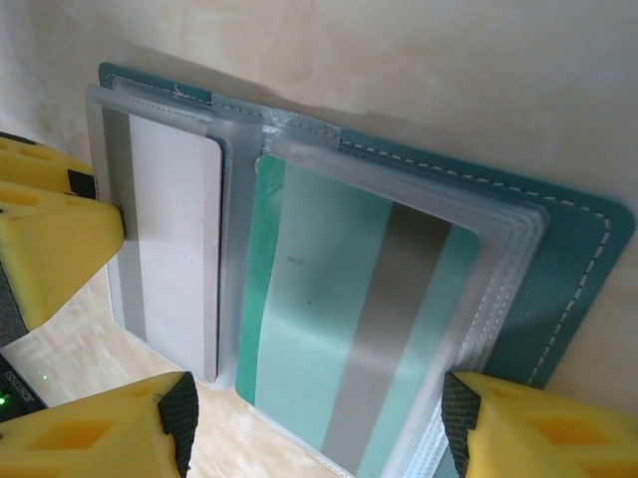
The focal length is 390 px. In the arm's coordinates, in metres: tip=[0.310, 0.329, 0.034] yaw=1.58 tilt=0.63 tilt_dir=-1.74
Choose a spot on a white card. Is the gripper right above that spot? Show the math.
White card: pixel (178, 230)
Spot straight below the gripper: (347, 365)
Gap right in the image ≈ -0.056 m
Gap up in the image ≈ 0.029 m
Image right, in the arm's axes = (cos(yaw), sin(yaw)) = (cos(1.58), sin(1.58)) = (-0.009, 1.000)
Image up, in the arm's axes = (-sin(yaw), cos(yaw)) = (-1.000, -0.009)
Move = gap right × image right + gap up × image up = -0.056 × (-0.009, 1.000) + 0.029 × (-1.000, -0.009) = (-0.028, -0.056) m
New position = tip + move = (0.310, 0.329) + (-0.028, -0.056) = (0.282, 0.273) m
Length of the move = √((-0.028)² + (-0.056)²) = 0.063 m
Lined up (within 0.02 m)? 0.063 ≥ 0.02, so no
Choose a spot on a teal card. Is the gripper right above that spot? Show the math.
Teal card: pixel (328, 298)
Spot straight below the gripper: (347, 365)
Gap right in the image ≈ -0.006 m
Gap up in the image ≈ 0.019 m
Image right, in the arm's axes = (cos(yaw), sin(yaw)) = (cos(1.58), sin(1.58)) = (-0.009, 1.000)
Image up, in the arm's axes = (-sin(yaw), cos(yaw)) = (-1.000, -0.009)
Move = gap right × image right + gap up × image up = -0.006 × (-0.009, 1.000) + 0.019 × (-1.000, -0.009) = (-0.019, -0.006) m
New position = tip + move = (0.310, 0.329) + (-0.019, -0.006) = (0.291, 0.323) m
Length of the move = √((-0.019)² + (-0.006)²) = 0.01992 m
Lined up (within 0.02 m)? 0.01992 < 0.02, so yes
